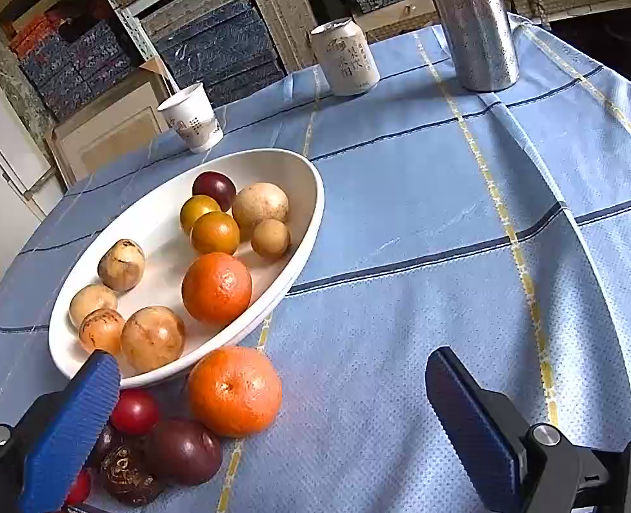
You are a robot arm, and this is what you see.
pixel (502, 6) to pixel (336, 413) depth separation: 4.3 inches
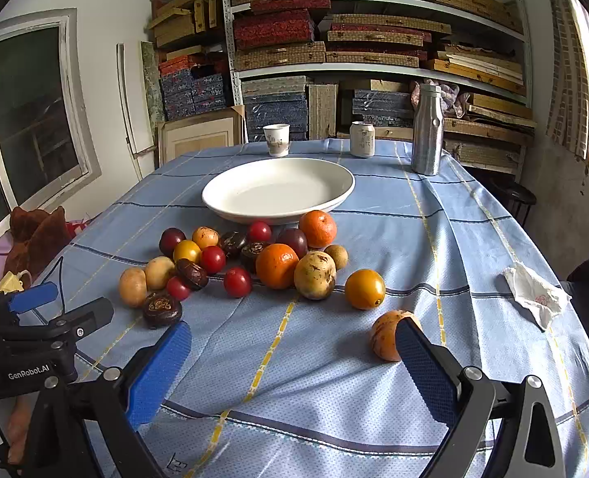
pixel (195, 61) to pixel (105, 261) depth separation: 41.7 inches
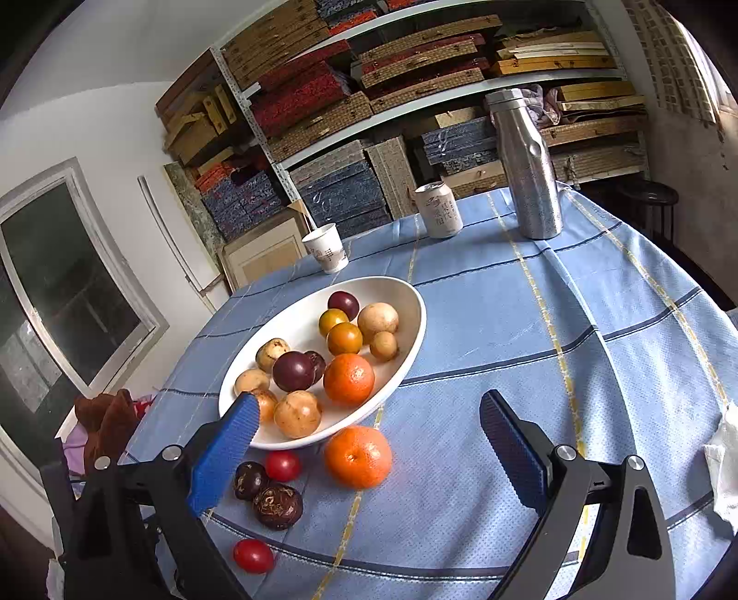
pixel (161, 157) to pixel (452, 217) depth separation: 30.0 inches
